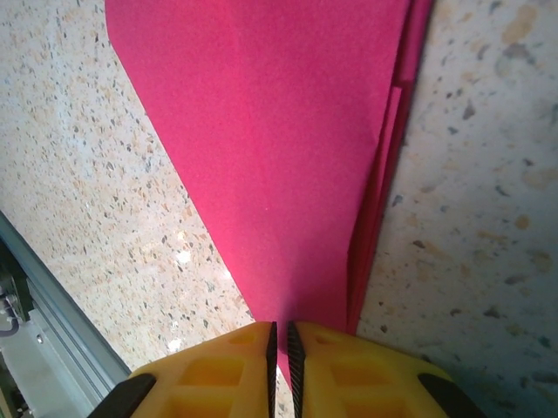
Which is nearer to us in this shot, point (479, 338) or point (176, 252)? Reply in plain English.
=> Point (479, 338) is closer to the camera.
Which is farther from the spot the photo was taken from, point (257, 279) or point (187, 272)? Reply in plain English.
=> I think point (187, 272).
Report the depth value at point (219, 191). [centimeters] Reply in plain English.
=> 9.5 centimetres from the camera.
I'd like the distance from the camera to point (349, 273). [centimeters] Reply in plain English.
=> It's about 7.5 centimetres away.
the camera and point (253, 85) more than 15 centimetres apart?
=> no
